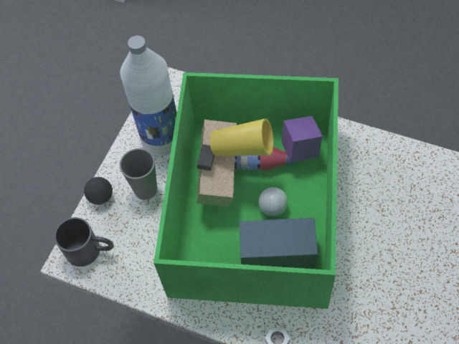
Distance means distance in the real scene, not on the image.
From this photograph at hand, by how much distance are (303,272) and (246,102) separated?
419 millimetres

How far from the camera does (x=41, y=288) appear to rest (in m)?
1.940

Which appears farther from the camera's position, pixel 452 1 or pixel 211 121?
pixel 452 1

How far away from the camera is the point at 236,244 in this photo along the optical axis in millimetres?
1315

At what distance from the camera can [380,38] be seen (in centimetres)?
233.1

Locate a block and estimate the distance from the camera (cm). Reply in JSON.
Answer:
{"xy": [206, 158], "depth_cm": 126.6}

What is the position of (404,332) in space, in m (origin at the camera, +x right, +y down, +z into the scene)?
(0.315, 0.288, 1.215)

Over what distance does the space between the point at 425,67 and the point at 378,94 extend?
0.196m

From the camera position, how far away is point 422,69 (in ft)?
7.398

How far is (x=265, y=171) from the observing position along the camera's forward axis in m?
1.393

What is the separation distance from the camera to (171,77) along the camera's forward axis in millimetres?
1532

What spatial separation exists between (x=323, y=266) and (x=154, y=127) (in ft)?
1.389

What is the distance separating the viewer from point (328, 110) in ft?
4.506

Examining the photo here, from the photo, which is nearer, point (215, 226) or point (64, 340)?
point (215, 226)

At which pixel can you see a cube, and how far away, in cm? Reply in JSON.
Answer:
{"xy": [301, 139], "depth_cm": 130.6}

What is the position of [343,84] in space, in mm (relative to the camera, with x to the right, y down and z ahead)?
(379, -288, 2240)

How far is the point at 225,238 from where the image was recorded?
4.340 ft

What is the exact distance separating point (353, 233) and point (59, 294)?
0.975 metres

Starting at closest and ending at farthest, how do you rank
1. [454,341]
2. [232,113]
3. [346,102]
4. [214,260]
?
[454,341] → [214,260] → [232,113] → [346,102]
